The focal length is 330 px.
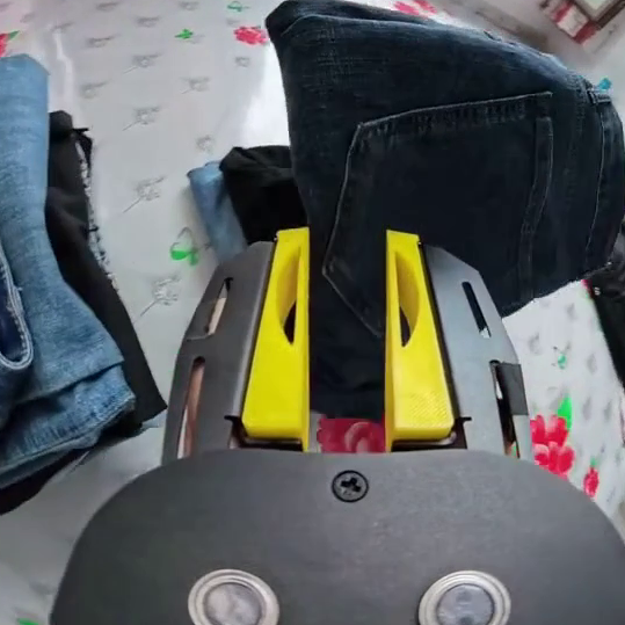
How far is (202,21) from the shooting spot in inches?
20.07

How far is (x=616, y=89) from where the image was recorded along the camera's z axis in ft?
3.242

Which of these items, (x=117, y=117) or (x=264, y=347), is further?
(x=117, y=117)

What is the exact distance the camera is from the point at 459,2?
1054mm

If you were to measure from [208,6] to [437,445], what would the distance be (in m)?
0.913

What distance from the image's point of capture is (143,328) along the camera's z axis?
0.368m

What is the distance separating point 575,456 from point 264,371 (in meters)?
0.729

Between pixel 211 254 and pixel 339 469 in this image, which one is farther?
pixel 211 254

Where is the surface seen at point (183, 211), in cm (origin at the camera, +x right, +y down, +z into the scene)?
(-17.9, -12.8, 41.4)

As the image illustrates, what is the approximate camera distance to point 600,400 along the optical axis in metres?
0.558

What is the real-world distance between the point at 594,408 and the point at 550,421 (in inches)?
7.17

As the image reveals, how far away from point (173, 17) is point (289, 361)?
2.686 feet

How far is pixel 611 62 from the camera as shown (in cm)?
92.0

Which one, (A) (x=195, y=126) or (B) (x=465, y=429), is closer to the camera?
(B) (x=465, y=429)

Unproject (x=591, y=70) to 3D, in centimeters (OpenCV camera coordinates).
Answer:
(163.5, -132.8, 106.0)

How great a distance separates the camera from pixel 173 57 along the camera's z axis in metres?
0.464

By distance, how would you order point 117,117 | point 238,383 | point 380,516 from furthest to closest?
1. point 117,117
2. point 238,383
3. point 380,516

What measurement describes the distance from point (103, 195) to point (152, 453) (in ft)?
1.078

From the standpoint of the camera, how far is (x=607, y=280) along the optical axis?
0.629 meters

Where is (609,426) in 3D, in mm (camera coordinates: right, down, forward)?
(663, 320, 549)

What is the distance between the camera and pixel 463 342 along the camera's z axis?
0.259 feet

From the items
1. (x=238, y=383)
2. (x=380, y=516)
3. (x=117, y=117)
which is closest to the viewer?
(x=380, y=516)

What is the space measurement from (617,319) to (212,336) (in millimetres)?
952
